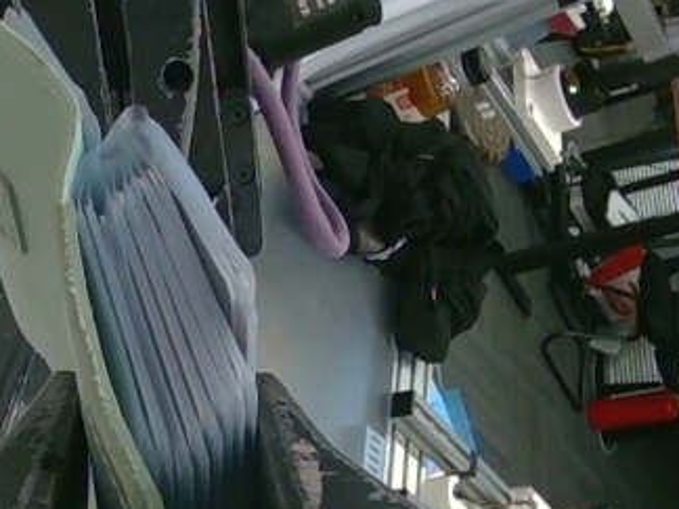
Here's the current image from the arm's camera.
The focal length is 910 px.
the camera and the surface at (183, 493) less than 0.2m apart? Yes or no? Yes.
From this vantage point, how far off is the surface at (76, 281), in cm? 12.0
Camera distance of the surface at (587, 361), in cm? 476.2
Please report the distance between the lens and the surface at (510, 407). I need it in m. 3.691
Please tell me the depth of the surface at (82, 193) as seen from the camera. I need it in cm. 12.8
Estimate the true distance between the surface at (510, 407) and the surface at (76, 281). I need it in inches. 145.1
